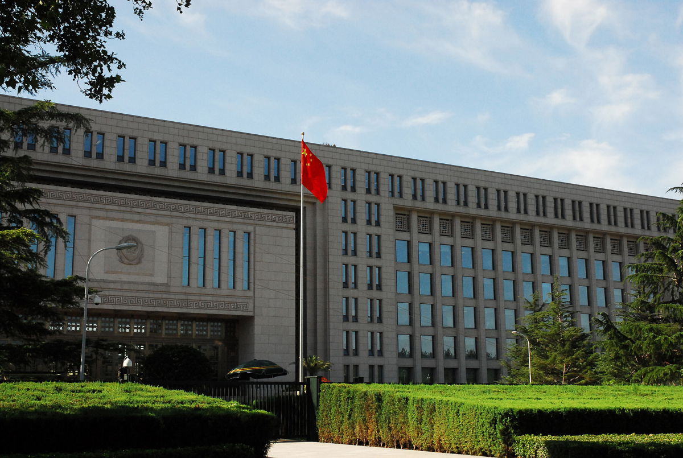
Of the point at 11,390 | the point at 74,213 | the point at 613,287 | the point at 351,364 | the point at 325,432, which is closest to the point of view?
the point at 11,390

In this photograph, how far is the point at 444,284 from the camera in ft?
200

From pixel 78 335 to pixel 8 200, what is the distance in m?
27.4

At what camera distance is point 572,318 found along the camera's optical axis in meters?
58.4

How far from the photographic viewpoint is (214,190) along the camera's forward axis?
5366 centimetres

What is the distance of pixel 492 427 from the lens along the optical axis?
585 inches

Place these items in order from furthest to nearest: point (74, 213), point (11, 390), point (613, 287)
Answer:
point (613, 287) > point (74, 213) > point (11, 390)

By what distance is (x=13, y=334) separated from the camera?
2206 centimetres

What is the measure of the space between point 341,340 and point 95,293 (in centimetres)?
2230

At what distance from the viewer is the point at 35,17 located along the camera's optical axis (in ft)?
36.6

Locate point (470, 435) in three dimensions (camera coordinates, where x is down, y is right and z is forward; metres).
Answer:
(4.43, 2.77, 15.51)

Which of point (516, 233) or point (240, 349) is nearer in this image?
point (240, 349)

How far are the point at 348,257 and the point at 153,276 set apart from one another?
1548cm

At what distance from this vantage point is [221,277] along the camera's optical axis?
50.7 metres

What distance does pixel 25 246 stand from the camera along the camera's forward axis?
21.2m

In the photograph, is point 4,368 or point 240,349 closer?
point 4,368

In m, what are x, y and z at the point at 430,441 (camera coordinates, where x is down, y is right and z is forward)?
(5.01, 2.08, 17.05)

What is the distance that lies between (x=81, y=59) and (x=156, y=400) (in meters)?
6.39

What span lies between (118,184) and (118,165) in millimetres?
1584

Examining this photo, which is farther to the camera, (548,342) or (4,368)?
(548,342)

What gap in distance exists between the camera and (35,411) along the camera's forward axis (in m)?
11.5

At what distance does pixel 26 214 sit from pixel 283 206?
3389 cm

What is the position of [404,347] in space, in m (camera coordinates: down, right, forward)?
(9.63, 5.09, 58.62)
